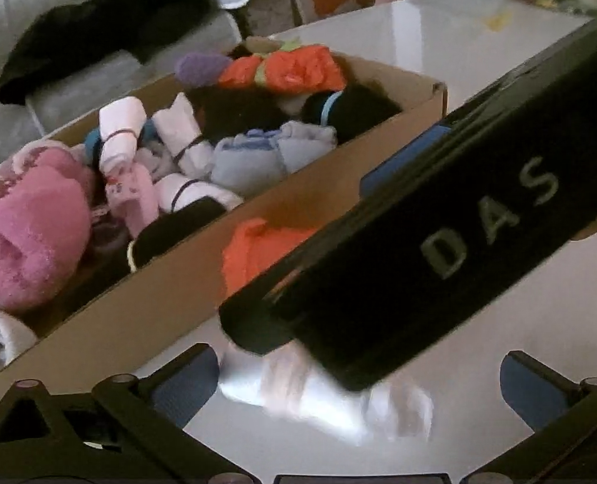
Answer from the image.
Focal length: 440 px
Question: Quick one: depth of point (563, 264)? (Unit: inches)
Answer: 7.0 in.

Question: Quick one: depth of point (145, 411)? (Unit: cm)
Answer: 8.5 cm.

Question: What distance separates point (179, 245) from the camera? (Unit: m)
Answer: 0.171 m.

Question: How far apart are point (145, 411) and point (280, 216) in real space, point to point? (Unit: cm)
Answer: 12.2 cm.

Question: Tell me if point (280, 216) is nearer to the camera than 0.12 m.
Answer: No.

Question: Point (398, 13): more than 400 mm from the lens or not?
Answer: Yes.

